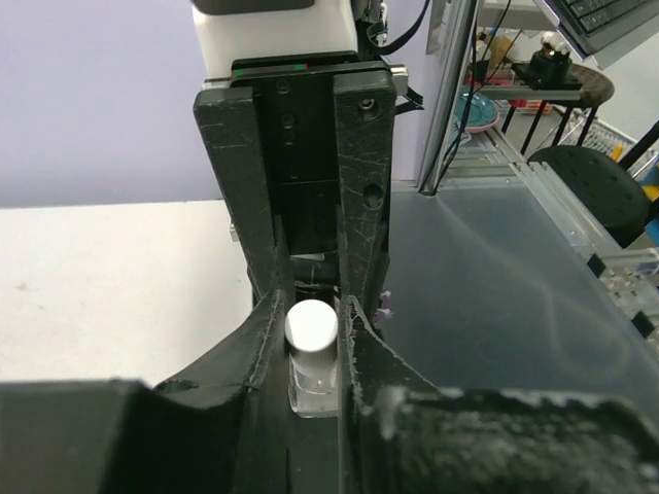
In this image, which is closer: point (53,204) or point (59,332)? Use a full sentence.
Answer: The nearer to the camera, of point (53,204) and point (59,332), is point (59,332).
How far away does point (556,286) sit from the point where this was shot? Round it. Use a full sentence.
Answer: The camera sees point (556,286) at a depth of 69 cm.
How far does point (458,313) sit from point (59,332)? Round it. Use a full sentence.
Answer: From point (59,332) to point (458,313) it is 54 cm.
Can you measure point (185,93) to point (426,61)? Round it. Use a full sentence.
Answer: distance from point (185,93) to point (426,61) is roughly 39 cm
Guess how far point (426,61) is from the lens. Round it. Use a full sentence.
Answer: From where the picture was taken, point (426,61) is about 71 cm away.
